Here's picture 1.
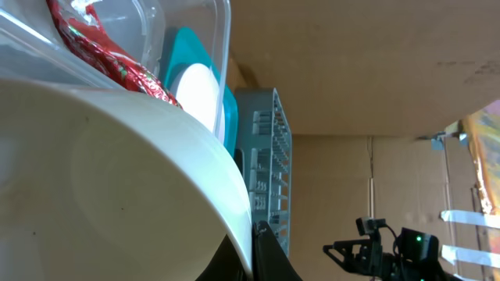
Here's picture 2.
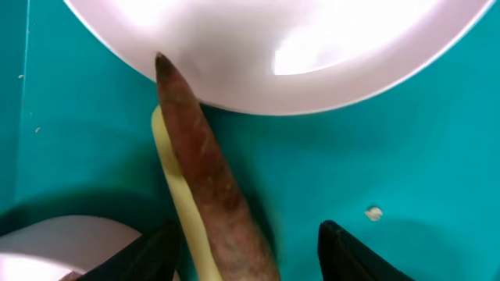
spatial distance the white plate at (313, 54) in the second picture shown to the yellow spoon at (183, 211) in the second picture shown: 92 millimeters
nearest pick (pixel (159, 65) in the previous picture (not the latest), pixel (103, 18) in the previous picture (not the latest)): Pixel (103, 18) in the previous picture (not the latest)
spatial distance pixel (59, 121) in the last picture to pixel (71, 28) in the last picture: 43 millimeters
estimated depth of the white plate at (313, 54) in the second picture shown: 113 millimeters
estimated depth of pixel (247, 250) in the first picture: 67 millimeters
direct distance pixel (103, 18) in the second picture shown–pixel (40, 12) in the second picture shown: 39 millimeters
